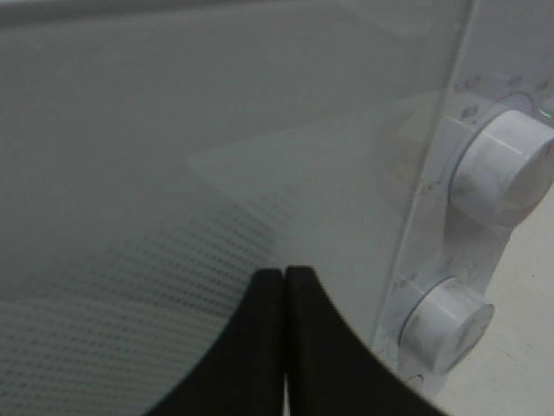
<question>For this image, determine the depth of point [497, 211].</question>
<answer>about 0.160 m</answer>
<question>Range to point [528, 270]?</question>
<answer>about 0.412 m</answer>
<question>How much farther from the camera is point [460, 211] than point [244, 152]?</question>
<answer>about 0.081 m</answer>
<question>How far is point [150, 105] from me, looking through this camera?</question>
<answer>about 0.085 m</answer>
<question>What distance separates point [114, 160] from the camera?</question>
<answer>about 0.086 m</answer>
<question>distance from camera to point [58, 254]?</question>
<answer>about 0.088 m</answer>
